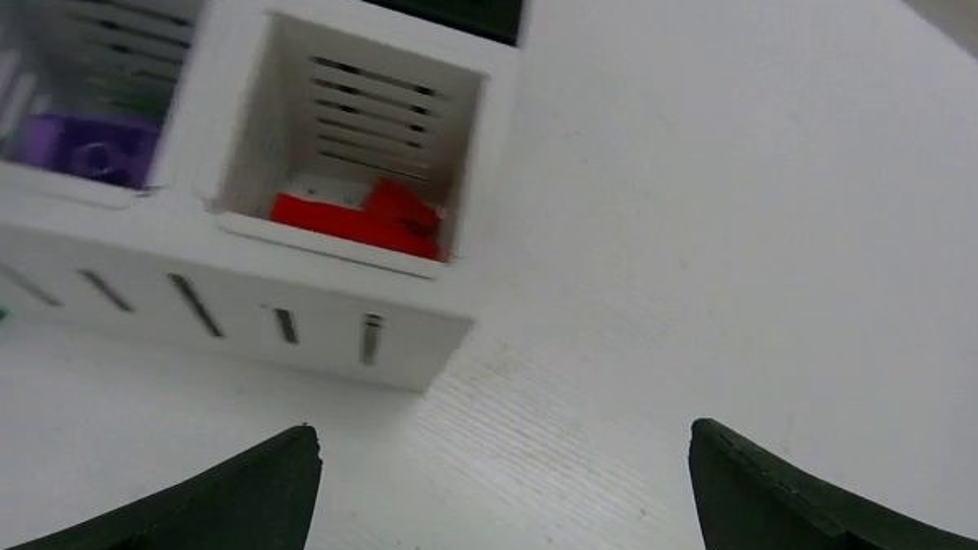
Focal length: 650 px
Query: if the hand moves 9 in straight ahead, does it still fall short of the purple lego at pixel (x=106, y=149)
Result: no
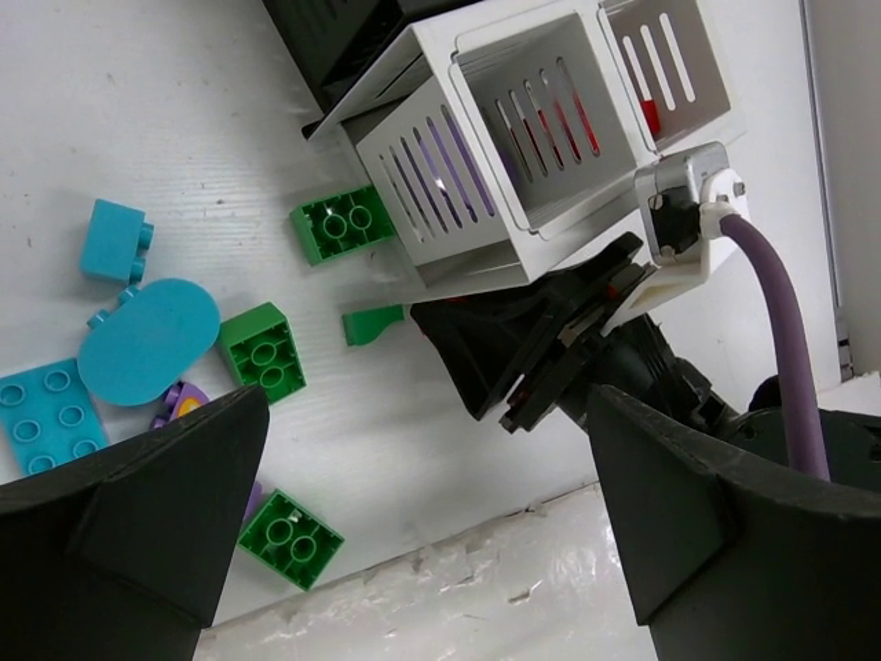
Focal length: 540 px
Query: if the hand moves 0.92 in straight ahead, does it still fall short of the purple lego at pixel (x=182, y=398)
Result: yes
